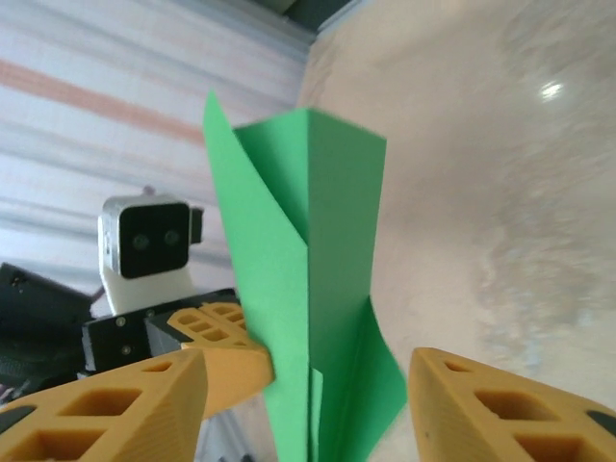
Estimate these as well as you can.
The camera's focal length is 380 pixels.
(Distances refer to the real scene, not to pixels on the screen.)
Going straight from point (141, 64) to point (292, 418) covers 669 mm.
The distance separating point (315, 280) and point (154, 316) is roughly 97 mm.
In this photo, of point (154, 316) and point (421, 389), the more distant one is point (154, 316).
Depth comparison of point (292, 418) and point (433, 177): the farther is point (433, 177).
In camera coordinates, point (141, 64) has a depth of 650 mm.
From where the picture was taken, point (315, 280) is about 147 mm away.
